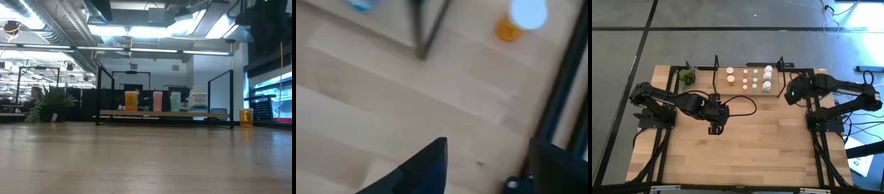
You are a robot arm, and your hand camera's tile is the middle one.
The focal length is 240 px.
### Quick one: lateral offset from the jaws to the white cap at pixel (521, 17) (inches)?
About 1.7 inches right, I think.

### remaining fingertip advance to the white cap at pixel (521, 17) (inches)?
6.9 inches more.

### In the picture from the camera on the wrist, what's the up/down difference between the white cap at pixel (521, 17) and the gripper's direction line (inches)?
Nudge it 2.3 inches up.

